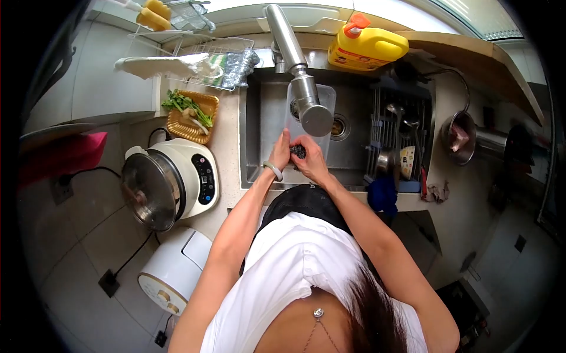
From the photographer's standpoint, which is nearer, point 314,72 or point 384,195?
point 384,195

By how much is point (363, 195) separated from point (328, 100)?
313 mm

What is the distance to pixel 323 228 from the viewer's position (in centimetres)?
41.8

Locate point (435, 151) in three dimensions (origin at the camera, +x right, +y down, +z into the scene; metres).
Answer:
(0.534, -0.128, 0.515)

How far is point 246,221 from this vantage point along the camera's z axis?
0.394 metres

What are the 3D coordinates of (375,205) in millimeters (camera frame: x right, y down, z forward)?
(277, 66, 567)

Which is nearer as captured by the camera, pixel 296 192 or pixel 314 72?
pixel 296 192

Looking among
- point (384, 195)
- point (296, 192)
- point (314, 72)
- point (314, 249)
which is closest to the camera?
point (314, 249)

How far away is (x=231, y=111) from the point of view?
0.488 metres

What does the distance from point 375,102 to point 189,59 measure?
563 mm

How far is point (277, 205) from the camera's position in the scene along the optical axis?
45.9cm

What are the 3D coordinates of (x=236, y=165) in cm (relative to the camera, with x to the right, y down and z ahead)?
(-17.5, -6.3, 54.2)

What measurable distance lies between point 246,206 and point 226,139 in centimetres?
23.7

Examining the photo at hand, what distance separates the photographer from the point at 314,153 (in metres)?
0.437

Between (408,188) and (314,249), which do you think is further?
(408,188)

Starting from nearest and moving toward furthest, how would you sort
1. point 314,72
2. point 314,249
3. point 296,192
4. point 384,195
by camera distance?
point 314,249 → point 296,192 → point 384,195 → point 314,72

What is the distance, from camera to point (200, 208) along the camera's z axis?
0.527 metres

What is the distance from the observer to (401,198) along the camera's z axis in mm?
571

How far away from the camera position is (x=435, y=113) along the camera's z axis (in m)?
0.472

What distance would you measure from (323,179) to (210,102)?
394 millimetres

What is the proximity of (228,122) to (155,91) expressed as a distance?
0.292 m

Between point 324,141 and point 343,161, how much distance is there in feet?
0.881

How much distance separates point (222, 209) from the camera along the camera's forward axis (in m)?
0.590
